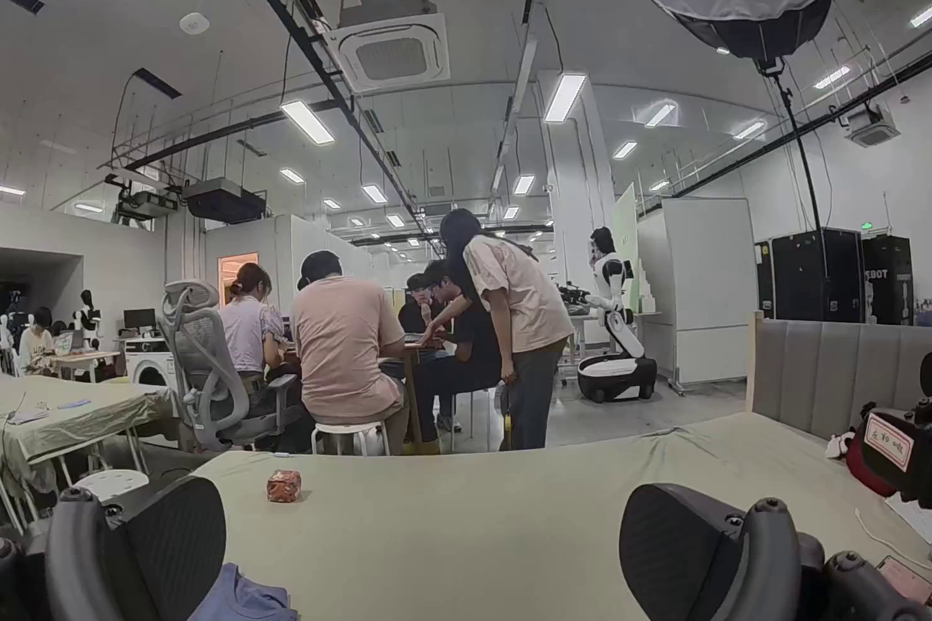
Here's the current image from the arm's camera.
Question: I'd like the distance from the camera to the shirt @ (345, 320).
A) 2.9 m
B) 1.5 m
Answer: B

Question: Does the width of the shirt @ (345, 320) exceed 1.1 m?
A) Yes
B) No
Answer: B

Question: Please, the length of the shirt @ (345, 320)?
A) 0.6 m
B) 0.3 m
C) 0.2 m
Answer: A

